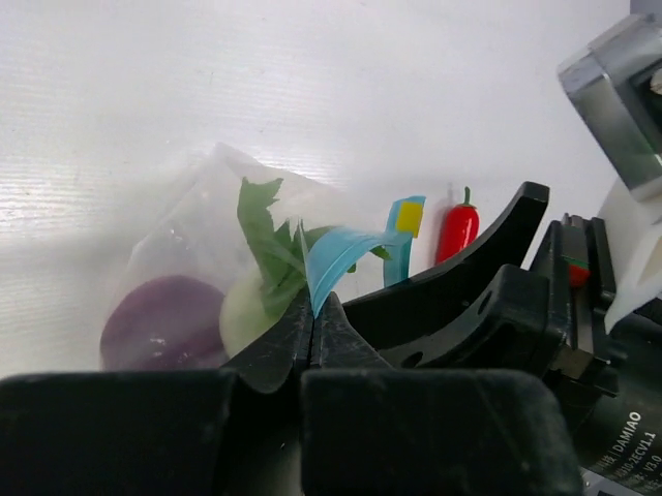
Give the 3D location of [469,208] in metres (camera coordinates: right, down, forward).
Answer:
(0.128, -0.043, 0.383)

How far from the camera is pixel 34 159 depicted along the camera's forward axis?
0.23 metres

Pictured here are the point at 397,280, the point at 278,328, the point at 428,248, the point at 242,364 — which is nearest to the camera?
the point at 242,364

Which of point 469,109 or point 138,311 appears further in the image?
point 469,109

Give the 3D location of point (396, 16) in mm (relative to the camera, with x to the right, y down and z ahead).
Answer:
(56, -214, 361)

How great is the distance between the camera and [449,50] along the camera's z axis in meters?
0.39

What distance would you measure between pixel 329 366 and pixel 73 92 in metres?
0.26

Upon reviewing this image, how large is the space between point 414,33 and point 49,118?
0.999 ft

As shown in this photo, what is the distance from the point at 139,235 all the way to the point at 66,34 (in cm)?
12.6

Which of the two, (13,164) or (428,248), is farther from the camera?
(428,248)

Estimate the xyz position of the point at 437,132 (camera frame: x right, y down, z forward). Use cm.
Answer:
(10.0, -11.7, 39.1)

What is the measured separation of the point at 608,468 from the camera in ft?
0.40

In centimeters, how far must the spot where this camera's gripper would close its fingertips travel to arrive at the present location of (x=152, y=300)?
16.4

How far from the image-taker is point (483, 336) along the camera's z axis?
100mm

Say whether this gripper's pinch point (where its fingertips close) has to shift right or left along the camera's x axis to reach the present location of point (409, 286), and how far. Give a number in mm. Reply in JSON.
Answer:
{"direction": "right", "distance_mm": 40}

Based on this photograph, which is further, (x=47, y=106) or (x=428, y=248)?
(x=428, y=248)

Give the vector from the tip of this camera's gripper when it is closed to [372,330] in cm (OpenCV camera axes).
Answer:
(2.5, 2.1, 4.9)

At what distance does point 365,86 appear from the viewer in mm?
348

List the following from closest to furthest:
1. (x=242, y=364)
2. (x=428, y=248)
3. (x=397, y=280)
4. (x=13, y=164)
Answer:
(x=242, y=364), (x=397, y=280), (x=13, y=164), (x=428, y=248)

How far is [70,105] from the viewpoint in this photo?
0.795 feet

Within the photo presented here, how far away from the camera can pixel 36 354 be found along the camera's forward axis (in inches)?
9.45

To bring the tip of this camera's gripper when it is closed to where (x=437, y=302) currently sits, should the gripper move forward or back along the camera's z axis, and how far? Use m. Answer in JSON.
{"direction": "forward", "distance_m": 0.031}

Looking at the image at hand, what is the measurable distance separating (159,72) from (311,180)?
0.13m

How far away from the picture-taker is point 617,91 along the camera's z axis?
3.58 inches

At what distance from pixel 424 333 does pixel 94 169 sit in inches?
8.68

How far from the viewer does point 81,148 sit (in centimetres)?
24.6

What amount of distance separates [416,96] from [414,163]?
0.06 meters
